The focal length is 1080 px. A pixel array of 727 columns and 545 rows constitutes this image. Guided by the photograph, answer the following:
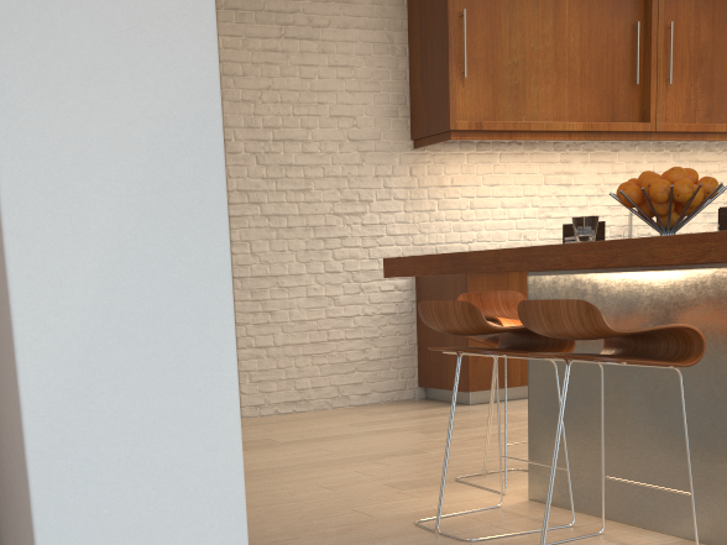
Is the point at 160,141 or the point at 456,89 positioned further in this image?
the point at 456,89

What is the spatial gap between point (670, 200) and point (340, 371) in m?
3.90

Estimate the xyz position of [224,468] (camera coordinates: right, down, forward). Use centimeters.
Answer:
(-28, 40, 218)

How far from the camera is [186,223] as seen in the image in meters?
2.15

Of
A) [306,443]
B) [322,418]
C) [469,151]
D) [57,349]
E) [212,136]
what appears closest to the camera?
[57,349]

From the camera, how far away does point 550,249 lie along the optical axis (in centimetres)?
329

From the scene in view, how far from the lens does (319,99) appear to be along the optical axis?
7.15 metres

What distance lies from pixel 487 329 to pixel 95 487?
1706 millimetres

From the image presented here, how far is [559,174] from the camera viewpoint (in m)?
8.09

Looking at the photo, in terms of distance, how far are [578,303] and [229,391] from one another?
1184mm

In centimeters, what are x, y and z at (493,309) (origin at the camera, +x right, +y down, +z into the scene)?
(53, 16, 456)

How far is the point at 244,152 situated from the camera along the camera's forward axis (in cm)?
689

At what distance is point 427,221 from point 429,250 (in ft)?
0.61

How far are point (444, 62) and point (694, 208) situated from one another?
12.2 feet

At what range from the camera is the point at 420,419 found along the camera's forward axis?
6.44 meters

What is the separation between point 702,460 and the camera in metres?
3.31

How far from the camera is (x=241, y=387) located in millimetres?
6830

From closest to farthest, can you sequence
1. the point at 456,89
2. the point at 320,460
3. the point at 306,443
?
the point at 320,460 < the point at 306,443 < the point at 456,89

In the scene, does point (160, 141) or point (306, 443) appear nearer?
point (160, 141)

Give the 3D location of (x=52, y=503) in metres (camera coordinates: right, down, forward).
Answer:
(-0.60, 0.43, 2.00)

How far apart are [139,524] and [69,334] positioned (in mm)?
400

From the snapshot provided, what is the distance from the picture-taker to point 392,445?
549 cm

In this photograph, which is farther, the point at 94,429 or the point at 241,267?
the point at 241,267
